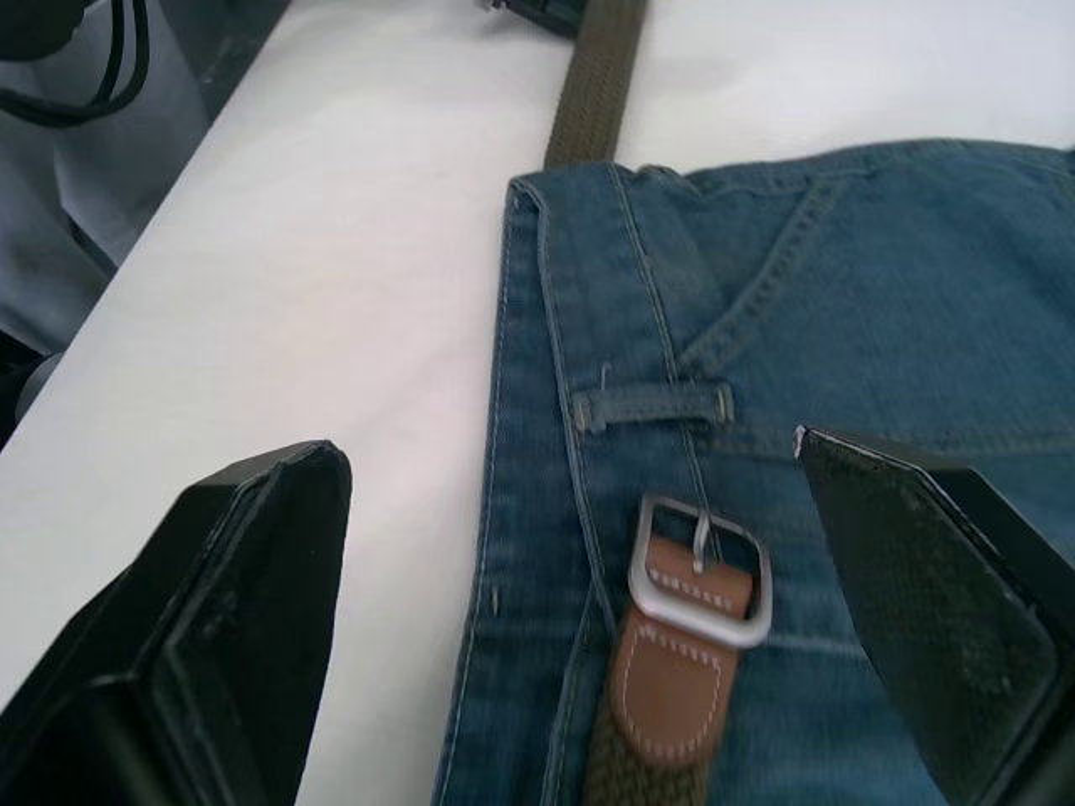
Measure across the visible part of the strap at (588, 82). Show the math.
Actual size: about 2.5 cm
Opposite edges: (567, 77), (627, 91)
Apparent size = sqrt((627 - 567)^2 + (91 - 77)^2) = 62 px
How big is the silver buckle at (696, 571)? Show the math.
Actual size: about 3.0 cm
Opposite edges: (633, 548), (771, 598)
Apparent size = sqrt((771 - 633)^2 + (598 - 548)^2) = 147 px
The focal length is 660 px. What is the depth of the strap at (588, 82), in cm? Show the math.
Distance = focal length * actual size / apparent size = 660 * 2.5 / 62 = 26.6 cm
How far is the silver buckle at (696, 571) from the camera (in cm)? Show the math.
Distance = focal length * actual size / apparent size = 660 * 3.0 / 147 = 13.5 cm
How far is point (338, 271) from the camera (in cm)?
23.1
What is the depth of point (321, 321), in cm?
21.9
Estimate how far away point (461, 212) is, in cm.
24.3
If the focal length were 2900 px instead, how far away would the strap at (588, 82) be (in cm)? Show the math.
Distance = focal length * actual size / apparent size = 2900 * 2.5 / 62 = 116.9 cm
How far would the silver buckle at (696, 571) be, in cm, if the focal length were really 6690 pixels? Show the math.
Distance = focal length * actual size / apparent size = 6690 * 3.0 / 147 = 136.5 cm
